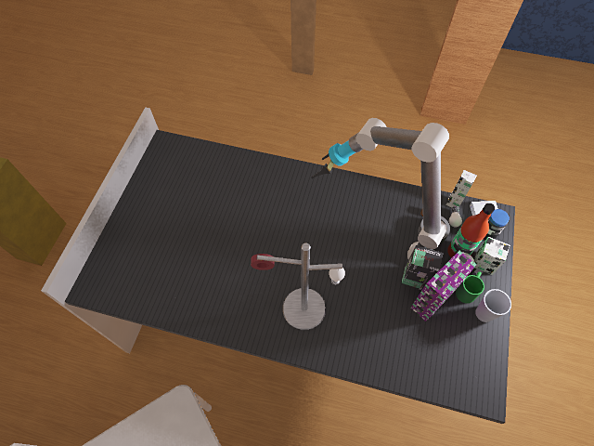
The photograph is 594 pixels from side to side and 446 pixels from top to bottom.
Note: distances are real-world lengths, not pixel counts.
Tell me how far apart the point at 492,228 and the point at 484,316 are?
30.4 cm

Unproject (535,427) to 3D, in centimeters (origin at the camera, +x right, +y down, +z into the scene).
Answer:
(101.5, 86.9, 195.4)

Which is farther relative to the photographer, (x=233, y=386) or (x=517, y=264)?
(x=517, y=264)

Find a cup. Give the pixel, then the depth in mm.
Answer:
(495, 304), 1468 mm

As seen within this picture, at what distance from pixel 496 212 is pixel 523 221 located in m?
1.045

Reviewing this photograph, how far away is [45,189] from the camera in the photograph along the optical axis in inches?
100.62

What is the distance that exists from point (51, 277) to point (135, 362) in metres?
0.800

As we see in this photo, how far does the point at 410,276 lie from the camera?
147.4 centimetres

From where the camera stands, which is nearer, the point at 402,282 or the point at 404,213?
the point at 402,282

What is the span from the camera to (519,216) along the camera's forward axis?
245.3 centimetres

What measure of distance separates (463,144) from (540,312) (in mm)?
1032

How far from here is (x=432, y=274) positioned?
1.413 metres

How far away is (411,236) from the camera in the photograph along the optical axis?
1633 millimetres

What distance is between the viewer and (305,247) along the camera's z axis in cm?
109.8

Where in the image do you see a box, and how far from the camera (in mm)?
(491, 255), 1470 mm

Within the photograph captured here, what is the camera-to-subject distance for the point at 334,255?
5.247 ft

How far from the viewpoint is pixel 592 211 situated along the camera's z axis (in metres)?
2.467

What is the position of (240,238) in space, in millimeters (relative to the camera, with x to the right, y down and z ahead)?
(-199, 54, 1633)

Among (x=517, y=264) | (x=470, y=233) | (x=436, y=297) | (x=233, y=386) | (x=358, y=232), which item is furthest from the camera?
(x=517, y=264)
